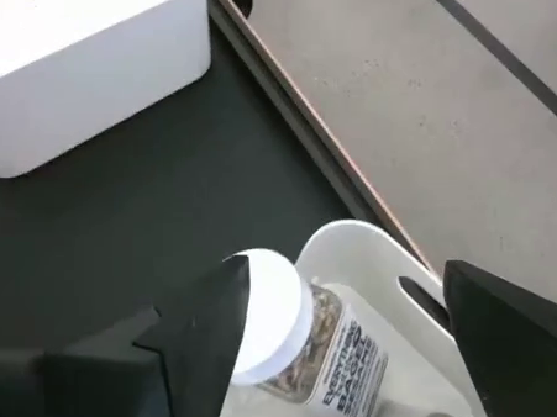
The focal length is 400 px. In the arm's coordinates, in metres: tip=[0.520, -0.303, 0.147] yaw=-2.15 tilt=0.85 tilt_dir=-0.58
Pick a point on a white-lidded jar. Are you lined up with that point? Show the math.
White-lidded jar: at (292, 338)
Going straight down, the gripper lands at: (342, 304)
Gap right in the picture ≈ -0.017 m
Gap up in the picture ≈ -0.015 m
Picture right, in the arm's axes = (cos(yaw), sin(yaw)) = (cos(-2.15), sin(-2.15)) = (-0.547, -0.837)
Picture up, in the arm's axes = (-sin(yaw), cos(yaw)) = (0.837, -0.547)
Move = gap right * picture right + gap up * picture up = -0.017 * (-0.547, -0.837) + (-0.015) * (0.837, -0.547) = (-0.003, 0.022) m
Goal = tip + move = (0.520, -0.303) + (-0.003, 0.022) = (0.517, -0.281) m
Length of the move = sqrt((-0.003)^2 + 0.022^2) = 0.022 m
Lined up (within 0.02 m)? 0.022 >= 0.02, so no
